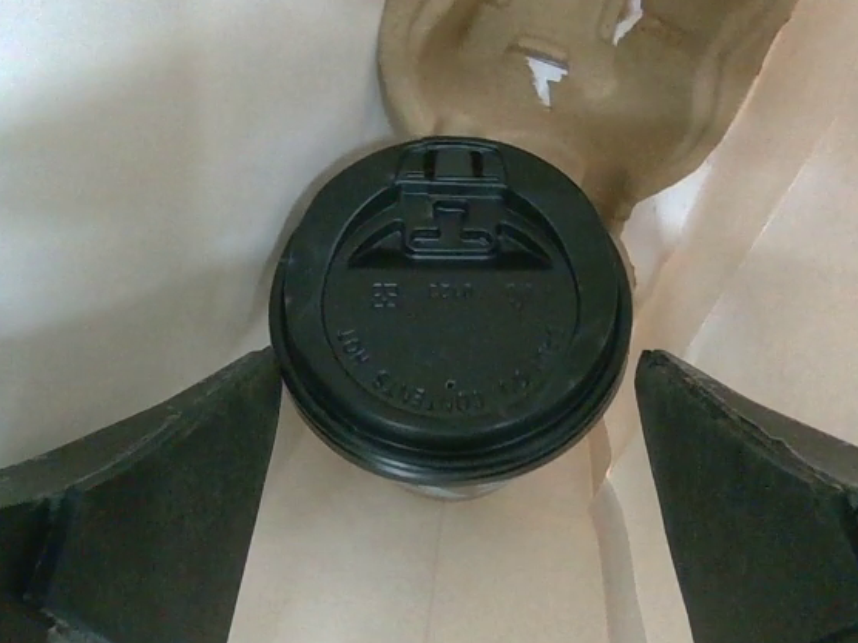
I'm wondering whether the lid near (451, 290) is less wide than 3.6 centimetres. (Y/N)
N
Tell me the distance between the camera and the lid near (451, 290). Don't use digits.
Fourteen centimetres
